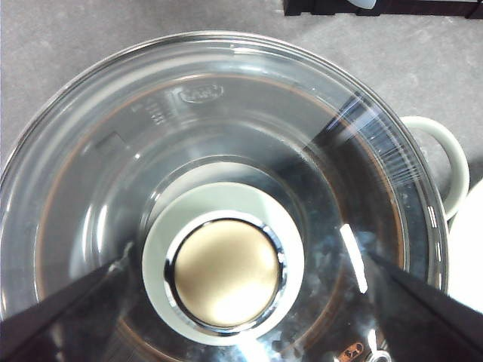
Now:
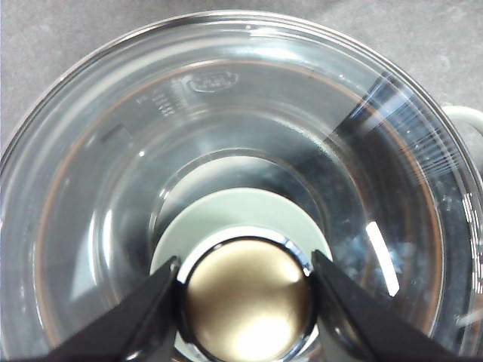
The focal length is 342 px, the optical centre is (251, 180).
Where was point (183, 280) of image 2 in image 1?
[171, 256]
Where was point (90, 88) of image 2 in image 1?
[91, 97]
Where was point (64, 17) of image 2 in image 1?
[63, 34]
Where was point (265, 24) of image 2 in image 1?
[247, 43]
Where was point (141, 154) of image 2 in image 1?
[134, 159]
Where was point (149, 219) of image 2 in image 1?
[141, 219]
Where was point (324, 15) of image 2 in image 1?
[304, 36]
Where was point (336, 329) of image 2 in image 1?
on the gripper
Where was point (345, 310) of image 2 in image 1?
on the gripper
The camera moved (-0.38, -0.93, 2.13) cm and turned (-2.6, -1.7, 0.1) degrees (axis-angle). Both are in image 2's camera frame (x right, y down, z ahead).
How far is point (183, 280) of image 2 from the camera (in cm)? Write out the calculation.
Match in image 1: (171, 256)
Lens distortion: small
Corrected for the turn = (171, 256) rotated by (2.6, 1.7, -0.1) degrees = (182, 240)
Parallax in y = 240 − 280 = -40 px
Pixels from centre = 240 − 180 = 60 px
Depth = (focal length × move down − pixels from centre × move ahead) ÷ parallax = (342 × (-0.93) − 60 × 2.13) ÷ (-40) = (-318.06 − 127.8) ÷ (-40) = -445.86 ÷ (-40) = 11.1 cm
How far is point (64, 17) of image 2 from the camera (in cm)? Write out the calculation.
Match in image 1: (63, 34)
Lens distortion: small
Corrected for the turn = (63, 34) rotated by (2.6, 1.7, -0.1) degrees = (72, 18)
Parallax in x = 72 − 64 = 8 px, too small to triangulate
Depth ≈ 30.1 cm
